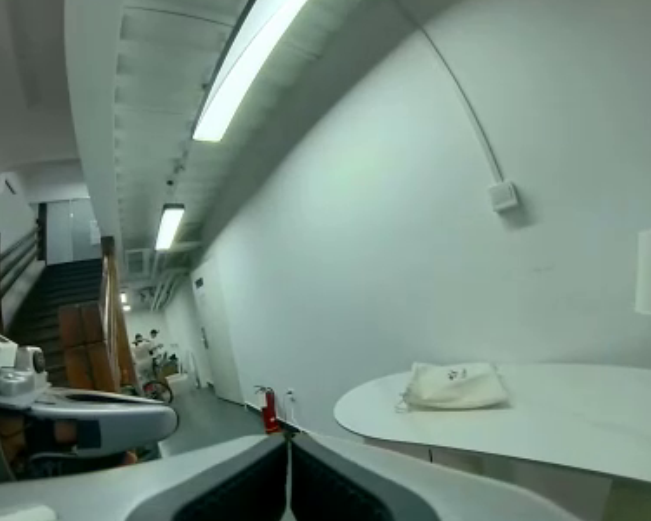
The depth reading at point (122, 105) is 136 centimeters.
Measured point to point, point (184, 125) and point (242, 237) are 113 centimeters apart.
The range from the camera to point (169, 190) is 253 centimeters.
